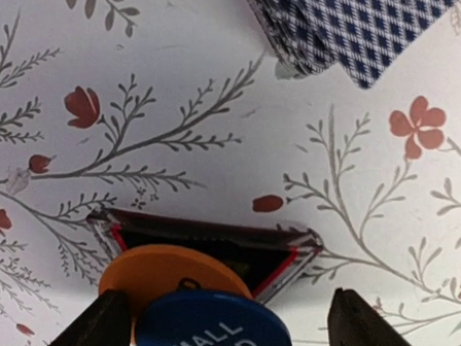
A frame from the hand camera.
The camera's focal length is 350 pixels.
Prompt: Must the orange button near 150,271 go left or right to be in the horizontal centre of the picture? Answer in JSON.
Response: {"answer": "right"}

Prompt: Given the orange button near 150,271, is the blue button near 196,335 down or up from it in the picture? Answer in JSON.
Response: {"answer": "down"}

